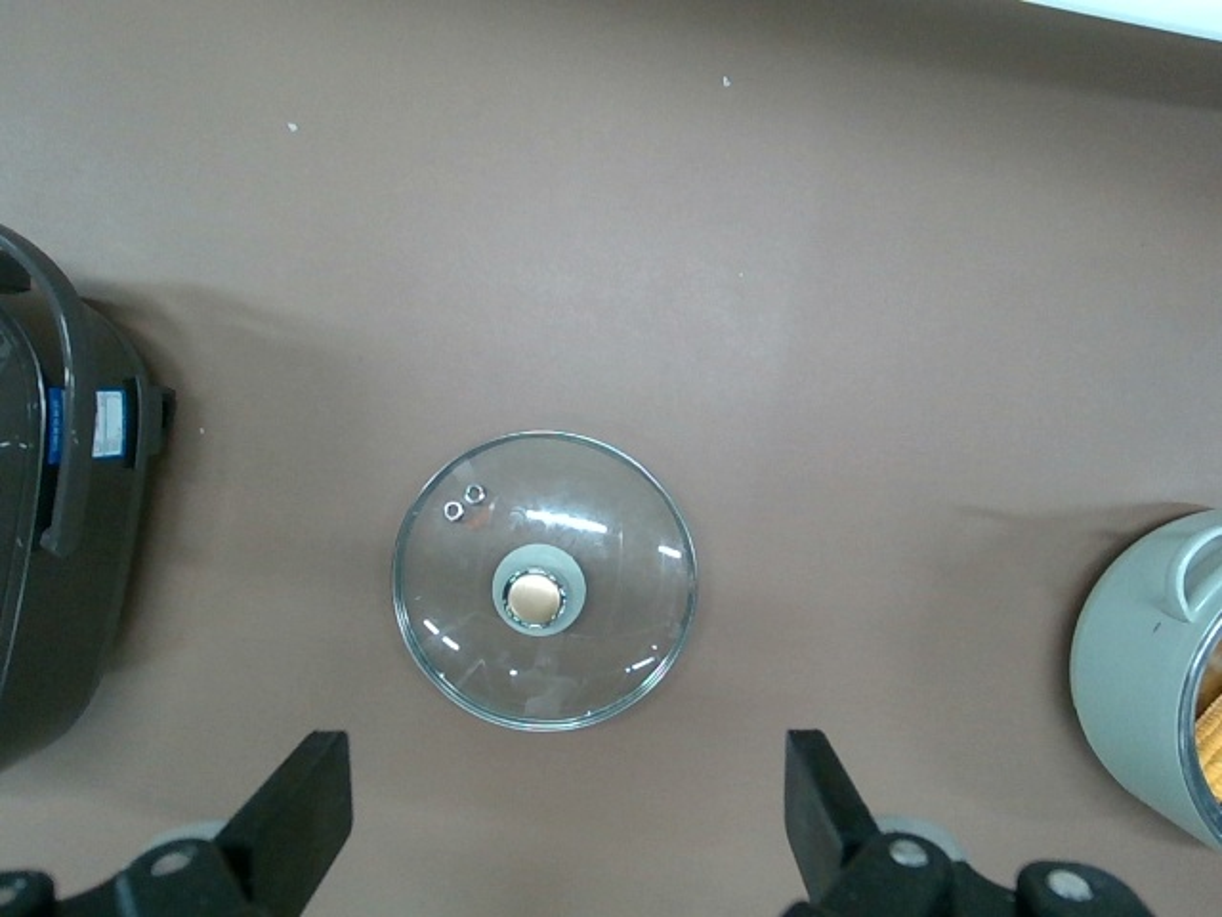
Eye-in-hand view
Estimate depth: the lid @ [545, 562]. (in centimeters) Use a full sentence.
Measured from the camera, the lid @ [545, 562] is 56 centimeters away.

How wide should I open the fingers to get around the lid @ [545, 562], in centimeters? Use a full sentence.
To fit around the lid @ [545, 562], the fingers should spread 24 centimeters.

